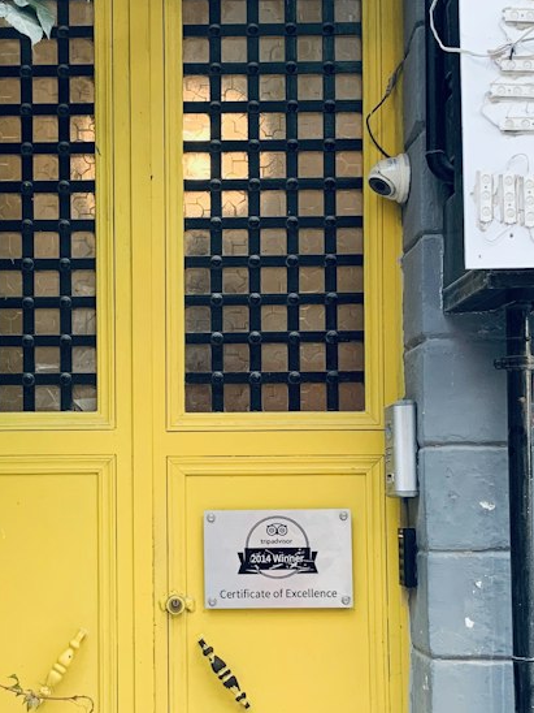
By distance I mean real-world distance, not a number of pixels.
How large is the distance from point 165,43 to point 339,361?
961 mm

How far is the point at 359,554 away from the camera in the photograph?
3.29 m

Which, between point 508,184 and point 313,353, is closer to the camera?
point 508,184

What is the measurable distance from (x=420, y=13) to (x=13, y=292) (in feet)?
4.10

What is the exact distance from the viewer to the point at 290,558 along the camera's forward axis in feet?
10.7

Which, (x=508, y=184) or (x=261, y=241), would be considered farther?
(x=261, y=241)

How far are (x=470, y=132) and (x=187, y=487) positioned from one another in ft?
3.81

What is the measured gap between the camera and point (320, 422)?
3.33 metres

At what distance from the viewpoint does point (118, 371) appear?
332cm

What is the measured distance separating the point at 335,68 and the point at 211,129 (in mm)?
365

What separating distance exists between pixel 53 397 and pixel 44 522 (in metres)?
0.34

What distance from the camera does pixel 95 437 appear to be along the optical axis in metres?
3.29

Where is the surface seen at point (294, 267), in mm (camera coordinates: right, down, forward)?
(69, -233, 3403)

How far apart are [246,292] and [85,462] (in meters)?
0.62

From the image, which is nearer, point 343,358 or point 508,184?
point 508,184

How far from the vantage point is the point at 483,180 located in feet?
9.00

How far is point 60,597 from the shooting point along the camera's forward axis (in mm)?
3226

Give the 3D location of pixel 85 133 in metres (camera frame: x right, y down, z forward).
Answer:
(-0.49, -0.59, 3.40)

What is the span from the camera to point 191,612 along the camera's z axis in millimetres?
3242

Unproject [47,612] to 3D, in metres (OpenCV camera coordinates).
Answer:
(-0.57, 0.67, 3.22)

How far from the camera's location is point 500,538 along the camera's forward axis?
9.99ft
